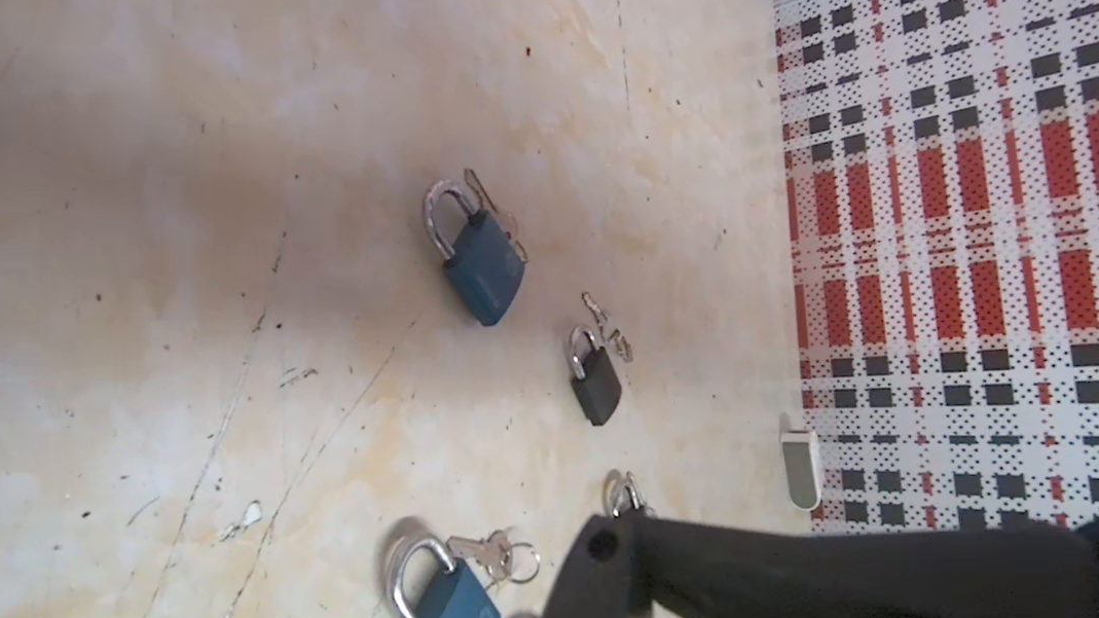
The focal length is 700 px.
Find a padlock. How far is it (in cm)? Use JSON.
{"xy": [479, 260], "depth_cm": 30.8}
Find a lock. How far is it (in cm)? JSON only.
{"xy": [595, 380], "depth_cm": 38.2}
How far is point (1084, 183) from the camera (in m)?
0.633
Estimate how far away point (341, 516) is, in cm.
25.4
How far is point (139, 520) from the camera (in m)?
0.199
